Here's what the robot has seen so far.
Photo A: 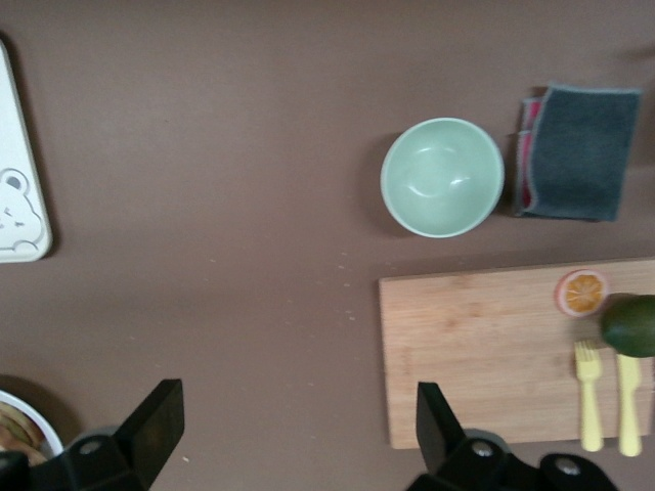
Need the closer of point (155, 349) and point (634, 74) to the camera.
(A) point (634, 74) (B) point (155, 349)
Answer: (A) point (634, 74)
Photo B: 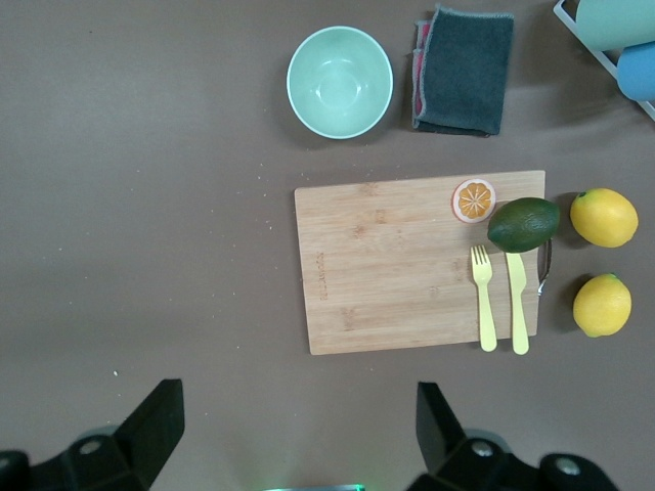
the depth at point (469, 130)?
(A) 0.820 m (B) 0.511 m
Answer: (B) 0.511 m
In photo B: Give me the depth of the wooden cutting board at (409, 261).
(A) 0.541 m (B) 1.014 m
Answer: (A) 0.541 m
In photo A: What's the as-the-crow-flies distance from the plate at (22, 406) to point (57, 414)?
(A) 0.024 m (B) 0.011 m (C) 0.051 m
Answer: (C) 0.051 m
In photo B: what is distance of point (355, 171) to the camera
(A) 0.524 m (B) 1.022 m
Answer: (A) 0.524 m
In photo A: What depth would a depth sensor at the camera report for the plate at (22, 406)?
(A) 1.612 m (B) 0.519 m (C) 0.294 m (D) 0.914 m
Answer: (B) 0.519 m
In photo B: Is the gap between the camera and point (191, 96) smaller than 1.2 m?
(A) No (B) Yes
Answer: (B) Yes
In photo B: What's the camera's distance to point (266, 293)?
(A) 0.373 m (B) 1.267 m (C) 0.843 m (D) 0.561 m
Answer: (D) 0.561 m
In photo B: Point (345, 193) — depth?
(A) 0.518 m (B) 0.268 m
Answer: (A) 0.518 m
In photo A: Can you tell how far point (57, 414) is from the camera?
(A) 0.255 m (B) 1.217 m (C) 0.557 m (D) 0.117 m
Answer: (C) 0.557 m
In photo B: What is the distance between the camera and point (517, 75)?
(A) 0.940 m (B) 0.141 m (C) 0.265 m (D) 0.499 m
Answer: (D) 0.499 m
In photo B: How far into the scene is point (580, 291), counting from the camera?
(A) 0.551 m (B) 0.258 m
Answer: (A) 0.551 m
